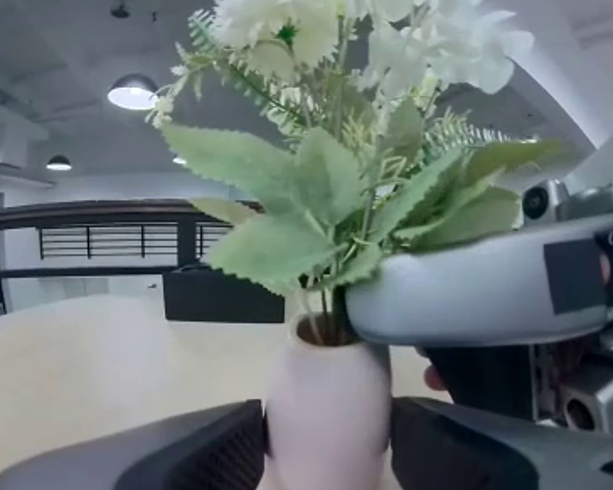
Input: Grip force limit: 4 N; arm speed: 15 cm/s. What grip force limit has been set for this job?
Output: 4 N
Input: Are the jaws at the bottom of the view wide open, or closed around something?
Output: Closed around something
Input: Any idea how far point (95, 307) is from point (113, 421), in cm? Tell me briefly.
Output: About 37.3 cm apart.
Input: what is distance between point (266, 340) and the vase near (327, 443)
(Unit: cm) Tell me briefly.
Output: 29.0 cm
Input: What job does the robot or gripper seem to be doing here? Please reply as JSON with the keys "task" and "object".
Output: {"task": "handling or arranging", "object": "vase of flowers"}
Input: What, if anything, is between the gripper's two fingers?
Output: A pale, smooth vase is between the gripper's fingers.
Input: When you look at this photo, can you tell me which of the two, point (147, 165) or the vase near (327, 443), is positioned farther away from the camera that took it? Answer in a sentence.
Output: The farther one is point (147, 165).
